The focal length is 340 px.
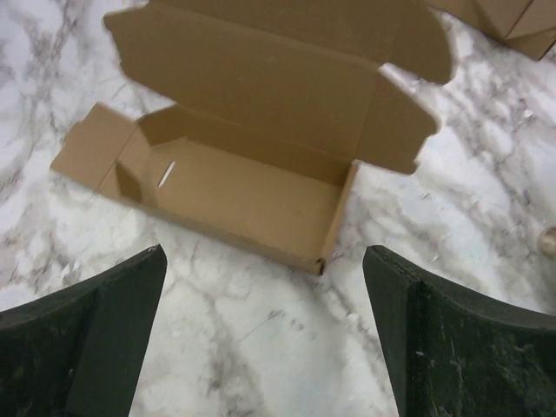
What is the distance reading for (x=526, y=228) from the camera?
30.6 centimetres

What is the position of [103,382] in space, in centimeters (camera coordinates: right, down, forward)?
(-4.9, 4.8, 9.5)

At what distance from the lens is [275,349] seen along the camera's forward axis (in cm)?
27.8

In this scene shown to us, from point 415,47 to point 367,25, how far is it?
2.9 centimetres

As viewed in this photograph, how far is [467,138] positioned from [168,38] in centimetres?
29.5

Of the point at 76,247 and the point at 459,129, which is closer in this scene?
the point at 76,247

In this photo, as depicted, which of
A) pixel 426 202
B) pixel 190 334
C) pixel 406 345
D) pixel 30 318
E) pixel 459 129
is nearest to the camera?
pixel 30 318

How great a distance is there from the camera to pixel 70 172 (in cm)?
33.2

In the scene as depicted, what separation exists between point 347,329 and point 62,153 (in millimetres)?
314

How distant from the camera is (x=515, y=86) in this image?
367 millimetres

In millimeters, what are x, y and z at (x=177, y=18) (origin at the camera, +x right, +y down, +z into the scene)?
(-72, -135, 238)

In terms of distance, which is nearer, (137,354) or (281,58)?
(137,354)

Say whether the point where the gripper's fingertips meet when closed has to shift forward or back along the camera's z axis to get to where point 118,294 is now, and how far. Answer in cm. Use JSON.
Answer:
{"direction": "back", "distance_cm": 4.5}

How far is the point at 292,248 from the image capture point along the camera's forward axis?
0.309m

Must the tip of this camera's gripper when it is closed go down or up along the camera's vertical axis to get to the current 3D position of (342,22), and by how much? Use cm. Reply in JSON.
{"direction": "up", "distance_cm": 12.6}

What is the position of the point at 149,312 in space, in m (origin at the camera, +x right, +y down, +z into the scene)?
(-0.049, 0.039, 0.129)

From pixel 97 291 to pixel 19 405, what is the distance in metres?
0.031

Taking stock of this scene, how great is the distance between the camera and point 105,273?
0.362 feet

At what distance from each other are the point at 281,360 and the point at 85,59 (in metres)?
0.412

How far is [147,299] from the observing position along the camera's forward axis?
127 mm

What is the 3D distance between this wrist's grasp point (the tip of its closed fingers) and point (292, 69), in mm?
141

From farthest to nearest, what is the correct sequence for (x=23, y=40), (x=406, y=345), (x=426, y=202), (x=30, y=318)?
(x=23, y=40)
(x=426, y=202)
(x=406, y=345)
(x=30, y=318)

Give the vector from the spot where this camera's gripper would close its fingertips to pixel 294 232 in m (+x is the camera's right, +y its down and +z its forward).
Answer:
(0.020, 0.002, 0.166)

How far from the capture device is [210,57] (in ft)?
0.830

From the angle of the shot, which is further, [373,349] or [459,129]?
[459,129]

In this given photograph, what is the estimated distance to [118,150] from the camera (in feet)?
1.162

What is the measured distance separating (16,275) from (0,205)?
0.081 metres
